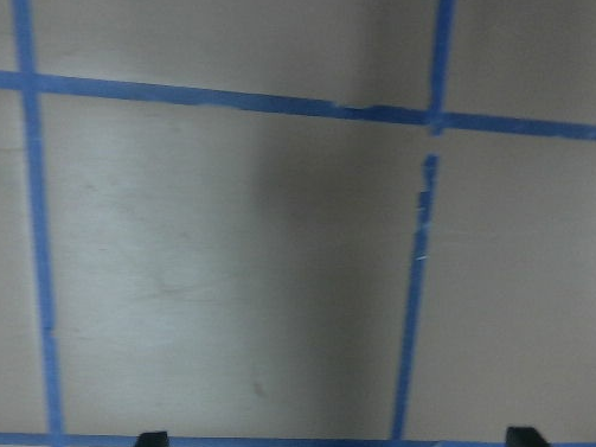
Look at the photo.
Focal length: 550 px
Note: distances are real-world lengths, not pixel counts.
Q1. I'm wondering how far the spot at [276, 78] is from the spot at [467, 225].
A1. about 15.6cm

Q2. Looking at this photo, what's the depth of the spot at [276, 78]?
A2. about 32.9cm

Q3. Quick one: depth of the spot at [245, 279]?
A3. about 35.9cm

